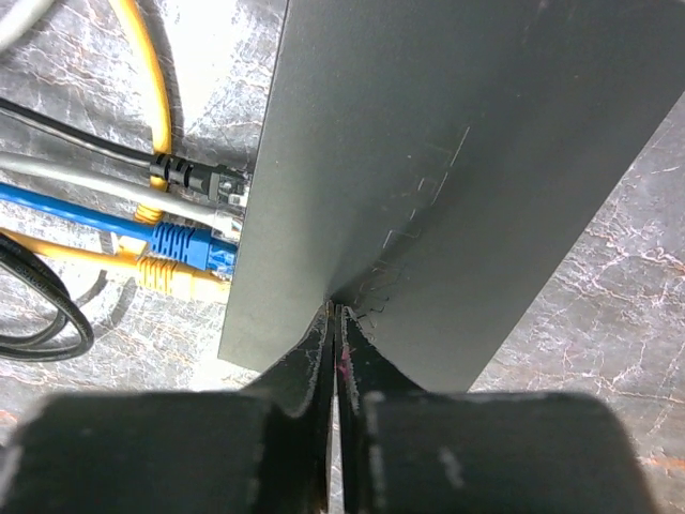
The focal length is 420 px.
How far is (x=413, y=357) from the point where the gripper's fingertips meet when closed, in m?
0.035

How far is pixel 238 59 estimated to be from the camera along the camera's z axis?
0.440ft

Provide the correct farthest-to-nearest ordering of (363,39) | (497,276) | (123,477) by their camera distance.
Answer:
(497,276)
(363,39)
(123,477)

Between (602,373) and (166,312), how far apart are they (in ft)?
0.657

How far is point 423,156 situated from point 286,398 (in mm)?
76

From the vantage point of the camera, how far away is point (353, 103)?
0.113 m

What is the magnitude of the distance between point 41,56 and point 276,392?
0.475 ft

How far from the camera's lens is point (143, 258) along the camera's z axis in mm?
161

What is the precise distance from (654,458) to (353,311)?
18.5cm

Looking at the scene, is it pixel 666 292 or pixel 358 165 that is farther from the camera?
pixel 666 292

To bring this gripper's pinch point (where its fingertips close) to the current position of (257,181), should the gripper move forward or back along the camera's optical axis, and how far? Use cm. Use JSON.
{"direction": "back", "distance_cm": 2.1}

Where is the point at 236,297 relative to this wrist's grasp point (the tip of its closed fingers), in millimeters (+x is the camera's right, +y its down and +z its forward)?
(-36, -6, 4)

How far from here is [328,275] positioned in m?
0.143

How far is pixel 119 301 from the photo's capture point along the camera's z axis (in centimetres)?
19.7

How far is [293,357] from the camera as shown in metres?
0.098

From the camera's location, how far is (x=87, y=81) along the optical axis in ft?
0.471

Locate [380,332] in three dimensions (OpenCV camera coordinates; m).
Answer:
(0.015, 0.027, 0.153)

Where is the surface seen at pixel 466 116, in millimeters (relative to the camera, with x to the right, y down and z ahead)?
(33, -37, 110)

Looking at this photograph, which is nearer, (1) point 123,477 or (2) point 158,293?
(1) point 123,477

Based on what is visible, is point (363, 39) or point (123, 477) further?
point (363, 39)

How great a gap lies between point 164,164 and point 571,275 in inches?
6.08

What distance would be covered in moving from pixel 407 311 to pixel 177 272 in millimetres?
87

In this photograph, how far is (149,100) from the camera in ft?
0.454

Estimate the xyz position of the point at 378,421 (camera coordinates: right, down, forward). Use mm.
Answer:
(3, 13, 33)

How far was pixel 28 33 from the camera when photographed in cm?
13.8

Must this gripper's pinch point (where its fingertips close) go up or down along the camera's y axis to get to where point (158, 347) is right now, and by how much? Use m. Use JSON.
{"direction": "down", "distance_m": 0.024}

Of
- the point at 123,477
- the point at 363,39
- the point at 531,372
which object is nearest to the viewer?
the point at 123,477
